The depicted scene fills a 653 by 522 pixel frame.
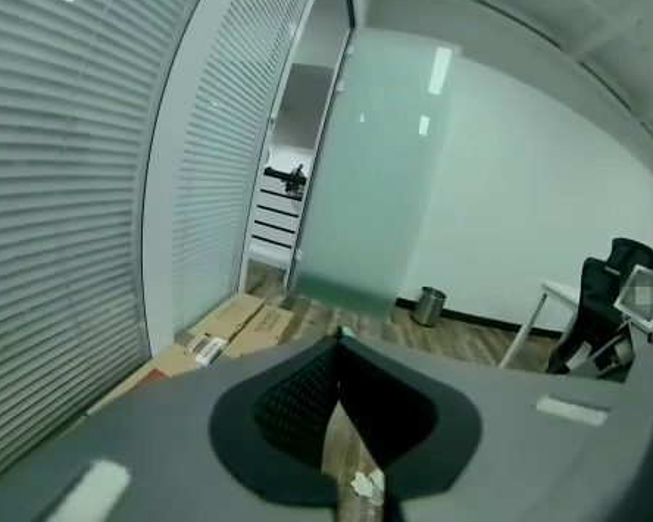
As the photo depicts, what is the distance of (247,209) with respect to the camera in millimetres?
823

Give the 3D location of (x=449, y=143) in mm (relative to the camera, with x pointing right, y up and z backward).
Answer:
(1064, 992, -1567)

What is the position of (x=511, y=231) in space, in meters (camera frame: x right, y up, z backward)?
(1.710, 0.221, -1.662)

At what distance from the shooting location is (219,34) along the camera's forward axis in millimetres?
345

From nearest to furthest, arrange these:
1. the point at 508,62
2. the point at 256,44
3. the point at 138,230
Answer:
1. the point at 138,230
2. the point at 256,44
3. the point at 508,62

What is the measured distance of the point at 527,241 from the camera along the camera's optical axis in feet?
5.41

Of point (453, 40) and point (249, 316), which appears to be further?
point (453, 40)

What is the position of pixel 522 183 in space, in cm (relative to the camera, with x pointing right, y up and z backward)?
(180.7, 65.8, -151.5)

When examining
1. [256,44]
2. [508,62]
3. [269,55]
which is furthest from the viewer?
[508,62]

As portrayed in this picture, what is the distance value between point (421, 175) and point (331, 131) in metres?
0.79

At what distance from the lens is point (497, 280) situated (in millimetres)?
1814

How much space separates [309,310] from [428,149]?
1.56m

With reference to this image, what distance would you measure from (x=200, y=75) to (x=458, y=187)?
1.96m

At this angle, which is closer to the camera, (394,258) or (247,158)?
(247,158)

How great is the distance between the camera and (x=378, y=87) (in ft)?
4.53

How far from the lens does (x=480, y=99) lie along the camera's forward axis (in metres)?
1.39

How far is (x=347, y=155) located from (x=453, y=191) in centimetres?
98.4

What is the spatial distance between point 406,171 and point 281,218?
136.0cm

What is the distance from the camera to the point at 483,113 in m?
1.42

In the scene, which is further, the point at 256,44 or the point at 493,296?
the point at 493,296

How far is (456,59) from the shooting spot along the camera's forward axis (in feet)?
3.85

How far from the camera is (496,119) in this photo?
1410 mm

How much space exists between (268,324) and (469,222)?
1.84 metres
